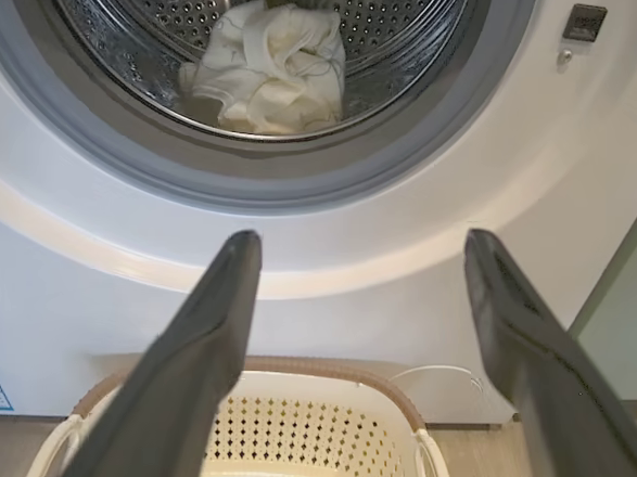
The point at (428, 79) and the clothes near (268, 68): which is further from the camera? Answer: The clothes near (268, 68).
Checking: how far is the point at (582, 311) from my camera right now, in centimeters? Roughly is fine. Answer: About 46 centimeters.
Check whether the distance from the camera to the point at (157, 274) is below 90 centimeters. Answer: Yes.
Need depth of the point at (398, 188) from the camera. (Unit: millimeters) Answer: About 387 millimeters.
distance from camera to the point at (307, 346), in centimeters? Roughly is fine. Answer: About 49 centimeters.
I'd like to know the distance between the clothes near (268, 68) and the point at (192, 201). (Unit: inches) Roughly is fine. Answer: About 6 inches.
